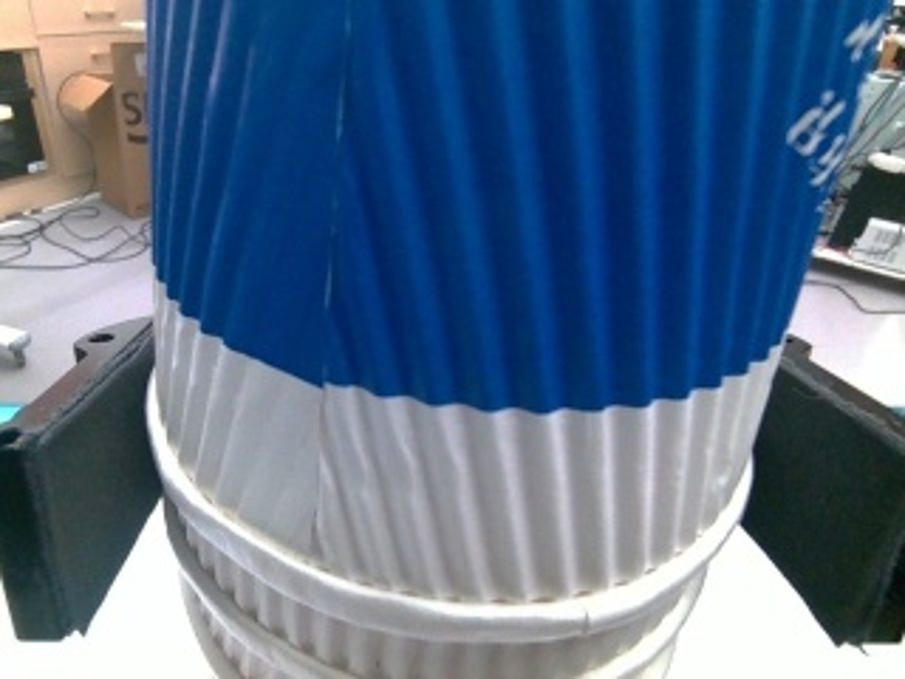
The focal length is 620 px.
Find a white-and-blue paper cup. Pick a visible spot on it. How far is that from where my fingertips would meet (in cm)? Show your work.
Where the fingertips would meet: pixel (425, 379), depth ≈ 11.4 cm
White-and-blue paper cup: pixel (487, 190), depth ≈ 4.0 cm
Ahead = object depth − fingertip depth = 4.0 − 11.4 = -7.4 cm
Right of the fingertips ≈ -0.2 cm
Down from the fingertips ≈ -1.7 cm
Straight-line distance = √(ahead² + right² + down²) = √((-7.4)² + (-0.2)² + (-1.7)²) = 7.6 cm
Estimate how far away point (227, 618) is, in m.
0.063
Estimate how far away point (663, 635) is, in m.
0.063
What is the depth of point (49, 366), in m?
1.605
